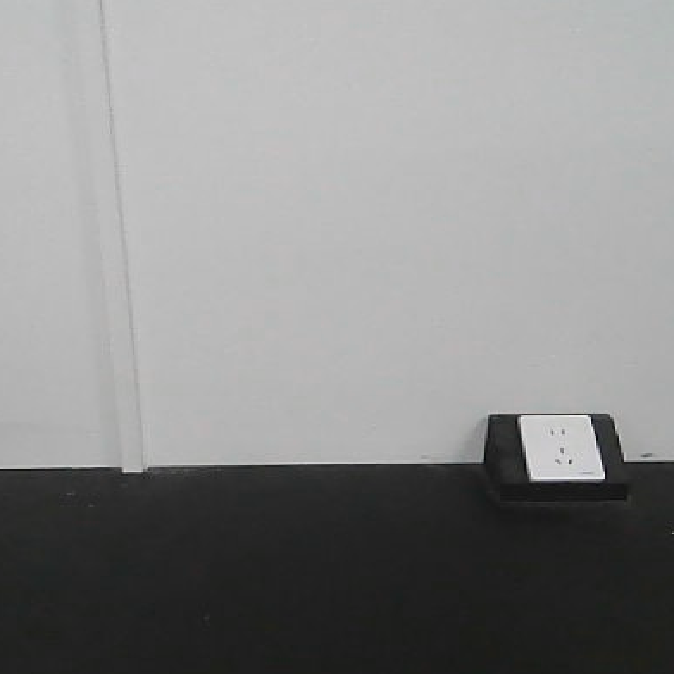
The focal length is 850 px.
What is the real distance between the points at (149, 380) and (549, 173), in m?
0.51
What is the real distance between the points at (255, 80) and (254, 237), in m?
0.16
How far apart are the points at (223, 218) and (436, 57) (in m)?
0.28
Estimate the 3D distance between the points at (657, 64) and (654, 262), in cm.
21.2
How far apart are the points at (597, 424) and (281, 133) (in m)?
0.50
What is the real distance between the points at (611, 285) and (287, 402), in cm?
39.8
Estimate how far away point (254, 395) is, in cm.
101.9
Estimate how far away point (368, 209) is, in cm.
92.2
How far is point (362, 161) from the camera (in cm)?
90.2
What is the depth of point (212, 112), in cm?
88.0
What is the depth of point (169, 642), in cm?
77.0
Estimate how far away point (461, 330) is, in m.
0.98
